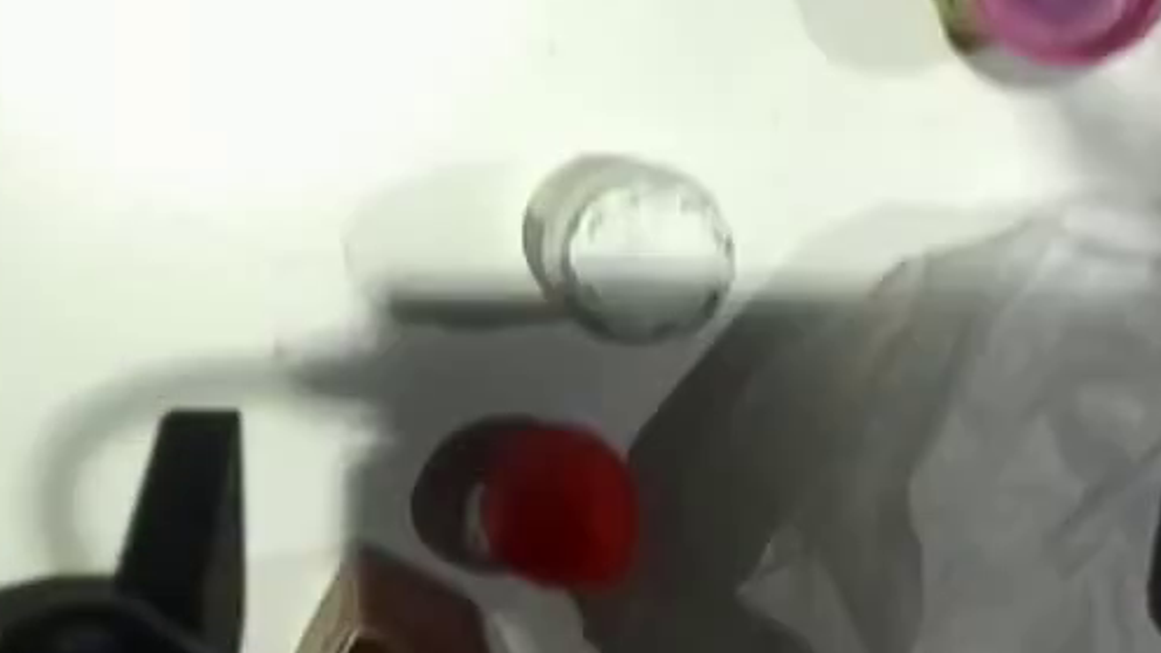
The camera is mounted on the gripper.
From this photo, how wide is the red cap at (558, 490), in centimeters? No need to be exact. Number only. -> 4
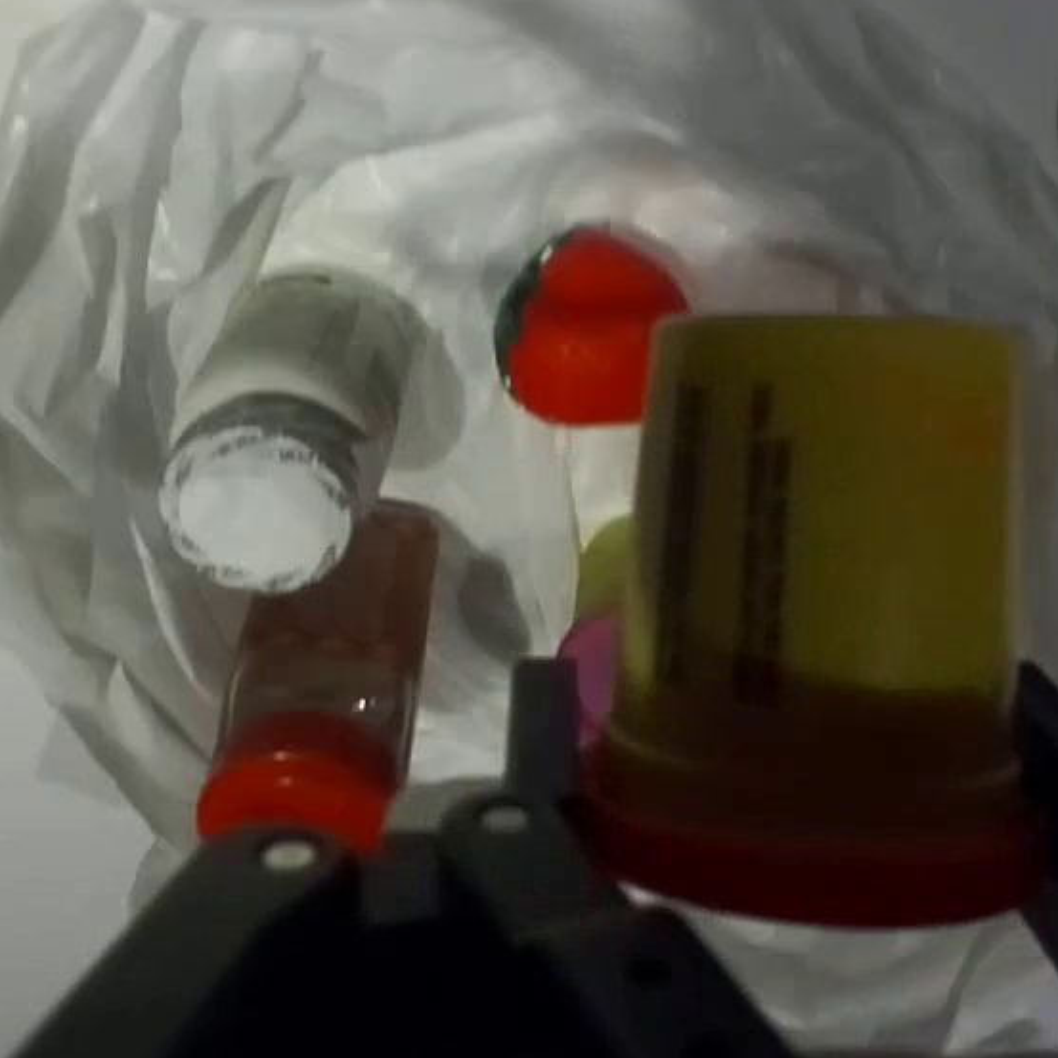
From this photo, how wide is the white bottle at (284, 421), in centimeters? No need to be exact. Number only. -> 5
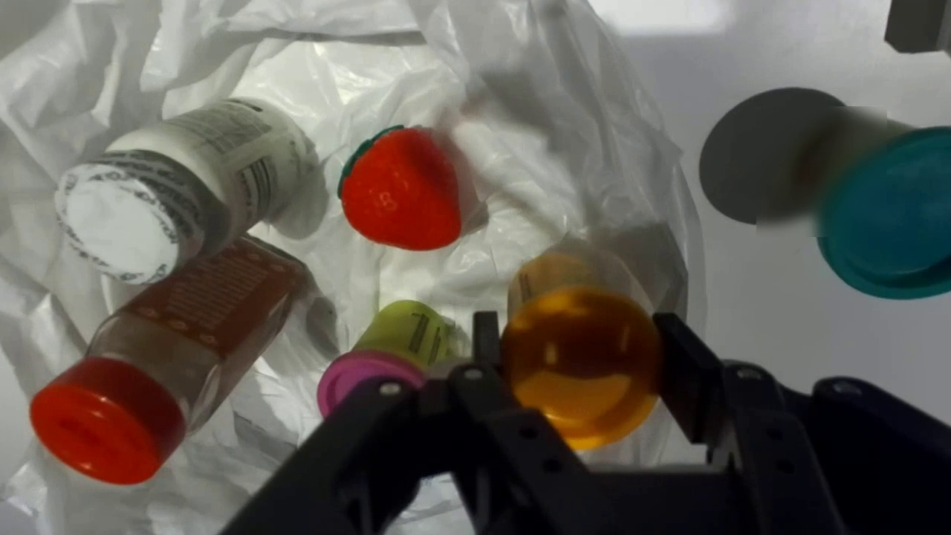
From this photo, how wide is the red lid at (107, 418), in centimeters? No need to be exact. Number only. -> 4
